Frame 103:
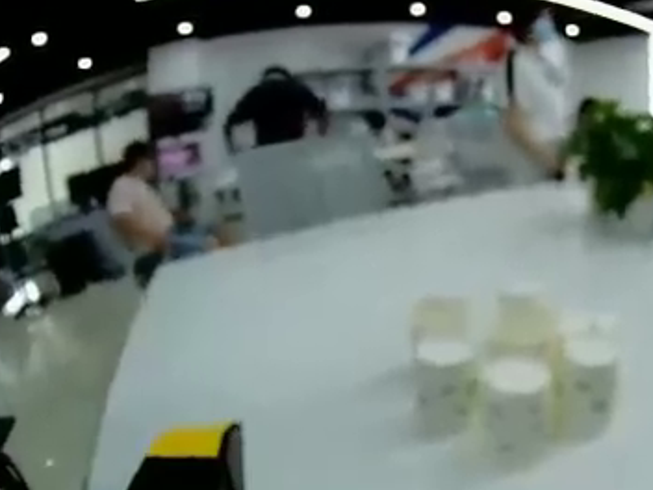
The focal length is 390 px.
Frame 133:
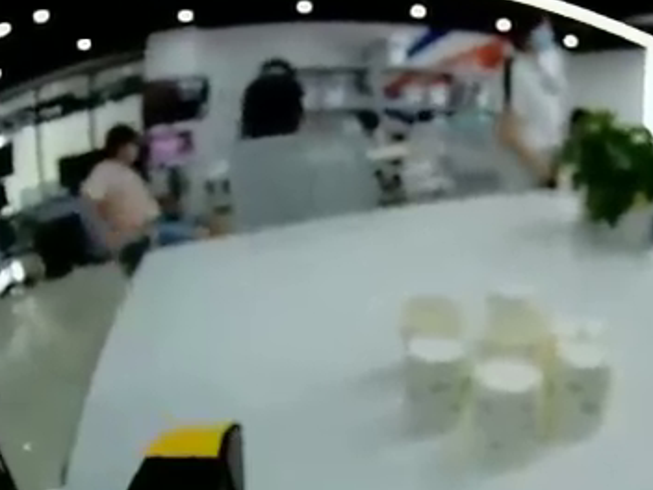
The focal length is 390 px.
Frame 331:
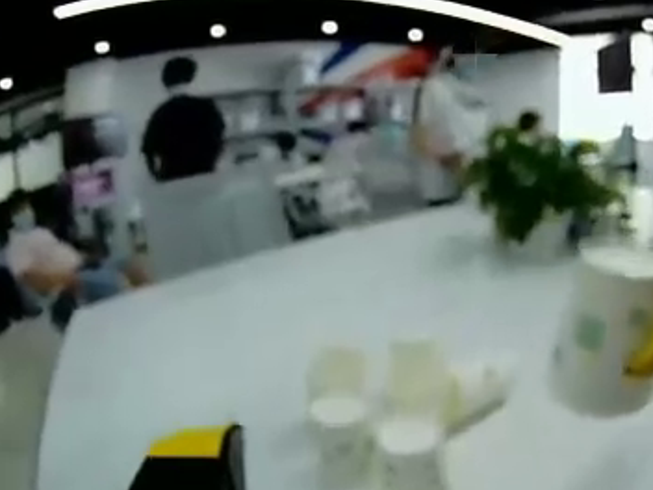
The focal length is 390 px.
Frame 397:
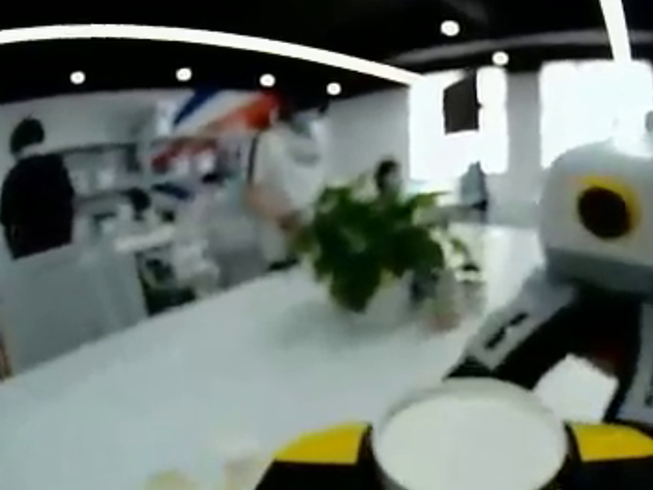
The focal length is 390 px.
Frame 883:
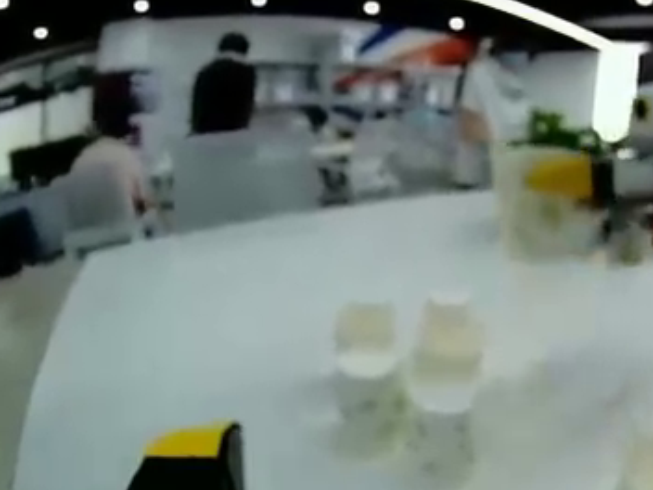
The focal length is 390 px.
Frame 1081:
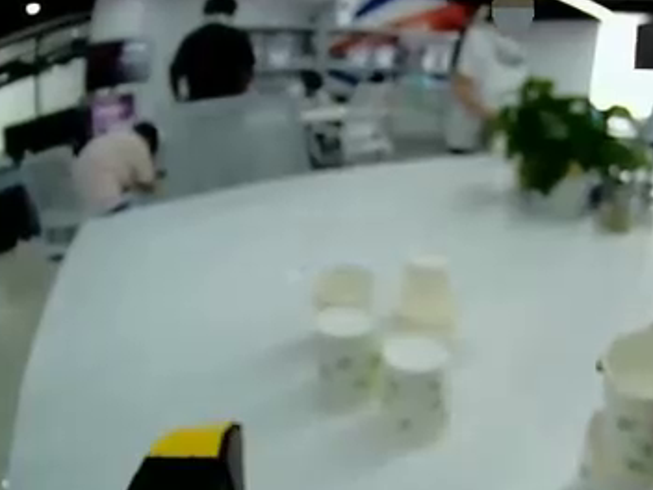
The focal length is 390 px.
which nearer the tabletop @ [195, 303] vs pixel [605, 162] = The tabletop @ [195, 303].
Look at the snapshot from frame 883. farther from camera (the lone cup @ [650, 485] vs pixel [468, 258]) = Pixel [468, 258].
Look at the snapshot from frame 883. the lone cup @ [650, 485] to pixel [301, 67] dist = 5369 mm.
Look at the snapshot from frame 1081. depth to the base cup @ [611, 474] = 160 mm.
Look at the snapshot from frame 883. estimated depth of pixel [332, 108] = 5099 mm.
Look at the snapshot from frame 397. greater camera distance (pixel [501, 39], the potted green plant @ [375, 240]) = Pixel [501, 39].
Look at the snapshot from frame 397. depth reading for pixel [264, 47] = 3951 mm.
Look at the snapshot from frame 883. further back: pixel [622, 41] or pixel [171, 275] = Pixel [622, 41].
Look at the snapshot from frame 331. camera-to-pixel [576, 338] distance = 172 mm.
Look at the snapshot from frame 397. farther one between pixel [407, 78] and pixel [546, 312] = Pixel [407, 78].
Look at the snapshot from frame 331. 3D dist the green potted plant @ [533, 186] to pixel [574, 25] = 5816 mm.
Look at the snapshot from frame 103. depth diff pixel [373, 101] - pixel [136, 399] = 4533 mm.
